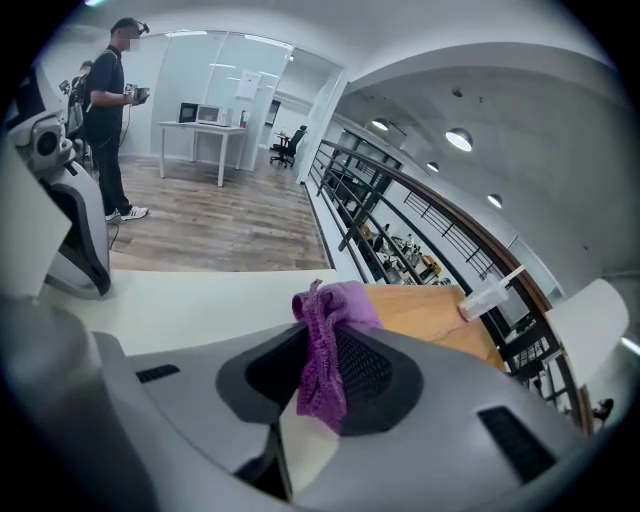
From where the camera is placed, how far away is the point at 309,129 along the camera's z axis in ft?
9.67

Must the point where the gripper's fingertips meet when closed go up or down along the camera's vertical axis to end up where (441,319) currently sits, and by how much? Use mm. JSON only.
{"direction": "down", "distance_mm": 115}

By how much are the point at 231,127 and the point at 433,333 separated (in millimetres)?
2698

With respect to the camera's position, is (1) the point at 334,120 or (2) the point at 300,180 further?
(1) the point at 334,120

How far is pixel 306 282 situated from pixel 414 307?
0.890 ft

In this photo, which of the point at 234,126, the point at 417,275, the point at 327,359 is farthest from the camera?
the point at 234,126

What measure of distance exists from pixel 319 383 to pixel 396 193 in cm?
779.9

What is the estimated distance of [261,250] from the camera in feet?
4.25

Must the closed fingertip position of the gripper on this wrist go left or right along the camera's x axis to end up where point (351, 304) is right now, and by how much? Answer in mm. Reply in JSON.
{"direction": "right", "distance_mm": 29}

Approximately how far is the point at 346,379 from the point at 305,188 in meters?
3.19

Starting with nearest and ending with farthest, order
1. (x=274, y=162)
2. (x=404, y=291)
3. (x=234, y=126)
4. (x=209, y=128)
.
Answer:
(x=404, y=291)
(x=209, y=128)
(x=234, y=126)
(x=274, y=162)

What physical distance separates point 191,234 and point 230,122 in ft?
5.85

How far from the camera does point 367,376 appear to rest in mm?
67

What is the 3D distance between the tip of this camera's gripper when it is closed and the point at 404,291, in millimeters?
294

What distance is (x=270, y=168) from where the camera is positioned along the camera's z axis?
3.18m

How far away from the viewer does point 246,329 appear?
0.10m

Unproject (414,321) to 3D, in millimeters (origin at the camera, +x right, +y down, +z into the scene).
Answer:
(184, 142, 259)

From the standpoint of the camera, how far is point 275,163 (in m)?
3.69

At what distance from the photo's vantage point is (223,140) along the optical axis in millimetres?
1420

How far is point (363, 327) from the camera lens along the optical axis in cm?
9.0

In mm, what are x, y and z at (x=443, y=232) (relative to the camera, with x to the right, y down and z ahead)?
(4578, -685, 4815)

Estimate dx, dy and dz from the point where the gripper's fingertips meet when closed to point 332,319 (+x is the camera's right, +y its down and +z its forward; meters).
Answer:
(0.014, -0.005, -0.007)

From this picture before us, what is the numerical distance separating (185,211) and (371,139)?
6007 millimetres

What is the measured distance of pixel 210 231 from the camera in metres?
1.21

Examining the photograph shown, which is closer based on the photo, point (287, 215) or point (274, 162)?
point (287, 215)

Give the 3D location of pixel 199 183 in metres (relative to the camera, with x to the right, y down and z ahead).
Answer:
(-1.722, -0.940, 1.666)

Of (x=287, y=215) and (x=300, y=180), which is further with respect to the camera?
(x=300, y=180)
